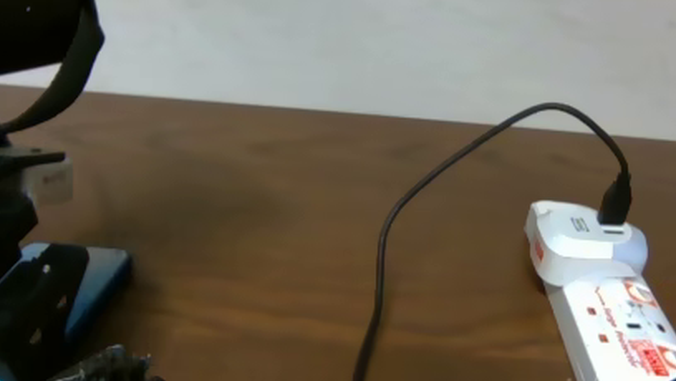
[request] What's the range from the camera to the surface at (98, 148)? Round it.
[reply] 21 inches
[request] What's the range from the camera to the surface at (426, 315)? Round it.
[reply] 13 inches
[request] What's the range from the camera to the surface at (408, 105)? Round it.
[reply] 23 inches
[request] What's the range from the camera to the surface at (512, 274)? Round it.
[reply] 15 inches
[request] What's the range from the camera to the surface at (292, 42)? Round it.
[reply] 23 inches
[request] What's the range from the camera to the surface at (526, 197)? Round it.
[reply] 18 inches
